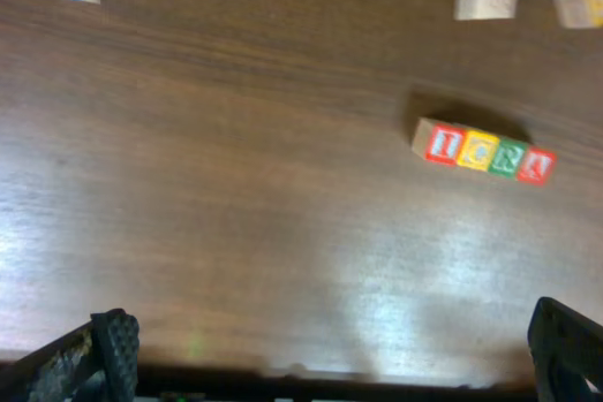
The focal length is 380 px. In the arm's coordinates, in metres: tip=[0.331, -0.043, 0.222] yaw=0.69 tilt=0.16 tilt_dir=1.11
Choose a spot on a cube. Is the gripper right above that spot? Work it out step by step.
Cube: pixel (589, 5)
Going straight down, the gripper lands at: (281, 127)
Offset right in the picture ≈ 0.232 m
Offset up in the picture ≈ 0.095 m
Picture right, in the arm's axes = (cos(yaw), sin(yaw)) = (cos(0.69), sin(0.69)) = (0.771, 0.637)
Picture up, in the arm's axes = (-sin(yaw), cos(yaw)) = (-0.637, 0.771)
Move = offset right × picture right + offset up × picture up = 0.232 × (0.771, 0.637) + 0.095 × (-0.637, 0.771) = (0.118, 0.221) m
Goal = tip + move = (0.331, -0.043) + (0.118, 0.221) = (0.449, 0.178) m
Distance to move = √(0.118² + 0.221²) = 0.251 m
Lined up (within 0.02 m)? 0.251 ≥ 0.02, so no
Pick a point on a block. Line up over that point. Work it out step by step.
Block: pixel (481, 142)
Going straight down, the gripper lands at: (281, 127)
Offset right in the picture ≈ 0.165 m
Offset up in the picture ≈ -0.009 m
Picture right, in the arm's axes = (cos(yaw), sin(yaw)) = (cos(0.69), sin(0.69)) = (0.771, 0.637)
Picture up, in the arm's axes = (-sin(yaw), cos(yaw)) = (-0.637, 0.771)
Move = offset right × picture right + offset up × picture up = 0.165 × (0.771, 0.637) + (-0.009) × (-0.637, 0.771) = (0.133, 0.098) m
Goal = tip + move = (0.331, -0.043) + (0.133, 0.098) = (0.464, 0.055) m
Distance to move = √(0.133² + 0.098²) = 0.165 m
Lined up before moving (within 0.02 m)? 0.165 ≥ 0.02, so no
